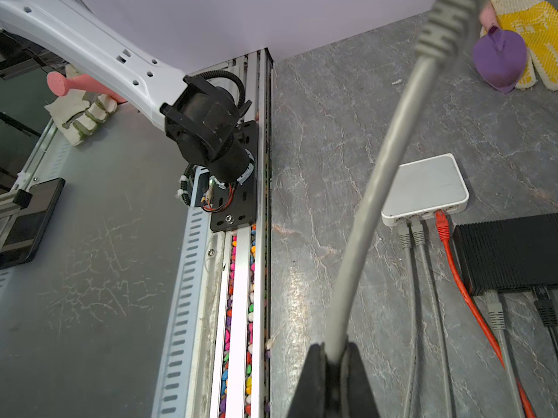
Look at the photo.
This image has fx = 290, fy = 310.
depth reading for the spot at (87, 186) (m): 0.640
direct distance the spot at (267, 17)–the spot at (87, 186) (m): 0.477
greater camera distance (the spot at (210, 389), the spot at (267, 17)): spot at (267, 17)
distance camera to the spot at (164, 217) (m): 0.514
the spot at (323, 294) depth (from camera) (m): 0.345
the spot at (499, 146) camera depth (m): 0.332
distance from camera to the spot at (73, 24) (m): 0.354
